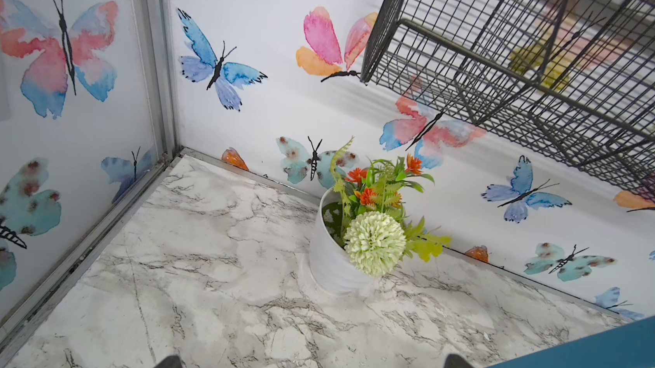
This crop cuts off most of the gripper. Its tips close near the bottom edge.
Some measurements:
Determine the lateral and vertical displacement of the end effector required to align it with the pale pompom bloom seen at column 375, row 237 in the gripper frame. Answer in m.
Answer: 0.070 meters right, 0.052 meters down
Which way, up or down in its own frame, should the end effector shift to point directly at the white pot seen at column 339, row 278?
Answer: down
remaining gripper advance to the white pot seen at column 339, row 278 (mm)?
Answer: 215 millimeters
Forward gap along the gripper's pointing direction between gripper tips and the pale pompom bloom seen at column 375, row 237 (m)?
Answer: 0.169 meters
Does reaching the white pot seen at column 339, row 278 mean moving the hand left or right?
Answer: right
